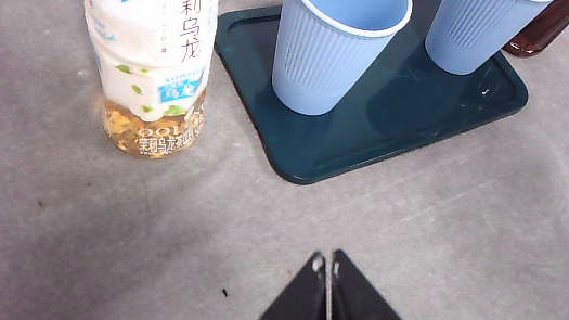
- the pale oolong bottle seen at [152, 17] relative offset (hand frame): left 0.079 m, up 0.049 m, forward 0.119 m
